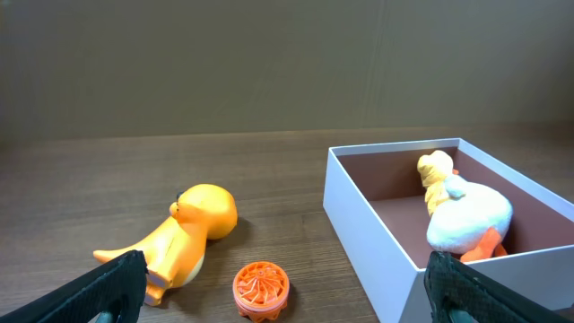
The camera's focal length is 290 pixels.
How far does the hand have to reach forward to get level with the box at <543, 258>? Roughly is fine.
roughly 10 cm
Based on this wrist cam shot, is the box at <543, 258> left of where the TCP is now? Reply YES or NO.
NO
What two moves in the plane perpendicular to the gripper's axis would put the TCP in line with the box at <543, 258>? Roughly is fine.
right 20 cm; down 9 cm
